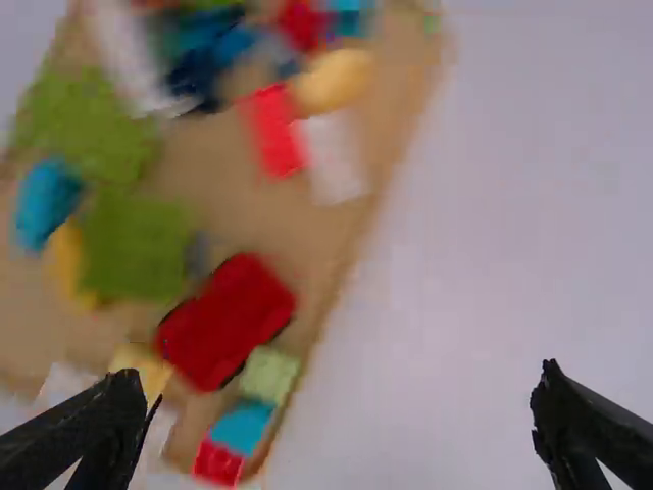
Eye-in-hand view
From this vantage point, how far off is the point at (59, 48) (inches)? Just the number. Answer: 11.9
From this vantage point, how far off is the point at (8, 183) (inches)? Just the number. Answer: 11.8
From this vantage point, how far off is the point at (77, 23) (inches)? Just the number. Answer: 11.9
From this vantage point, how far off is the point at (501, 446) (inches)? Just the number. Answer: 11.5
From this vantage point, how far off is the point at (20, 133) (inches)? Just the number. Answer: 11.4
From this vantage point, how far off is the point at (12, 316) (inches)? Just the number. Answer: 11.8
